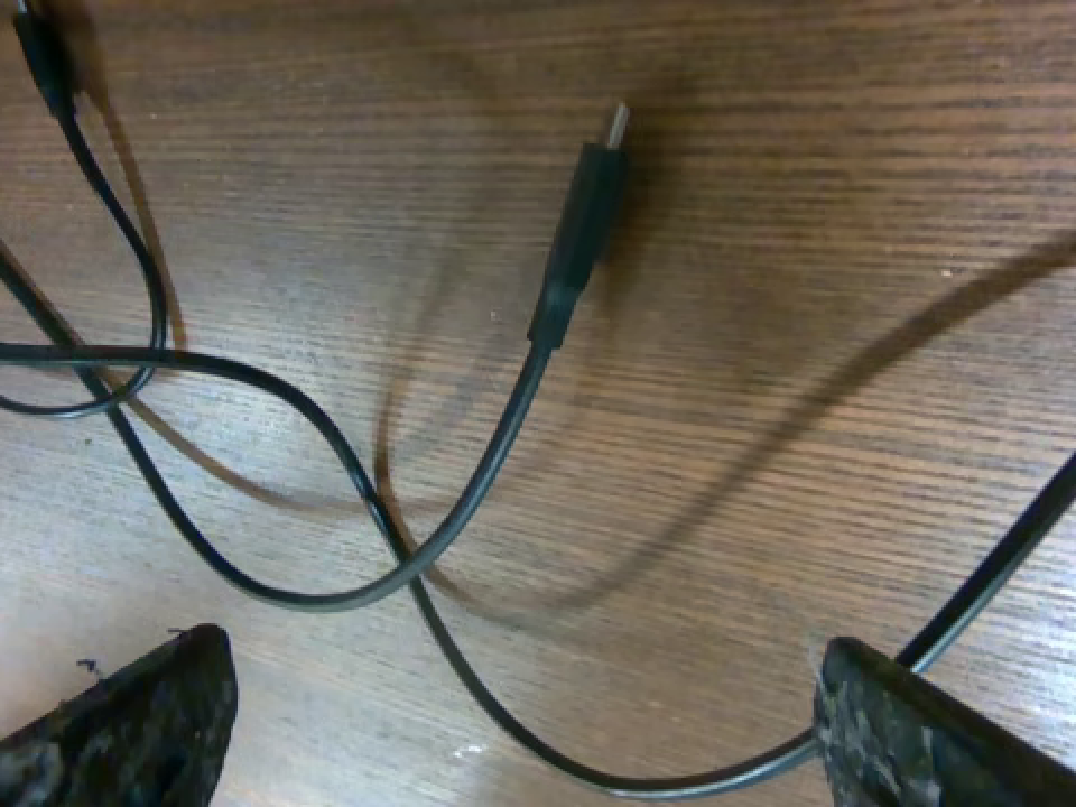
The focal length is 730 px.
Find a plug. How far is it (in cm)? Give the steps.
Pixel: (599, 175)
Edge pixels: (549, 347), (622, 105)
Size in pixels = √((622 − 549)² + (347 − 105)²) = 253 px
Physical size ≈ 4.2 cm
Depth = focal length × physical size ÷ size in pixels = 730 × 4.2 ÷ 253 = 12.1 cm
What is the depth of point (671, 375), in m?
0.133
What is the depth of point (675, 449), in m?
0.138
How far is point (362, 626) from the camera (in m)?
0.197
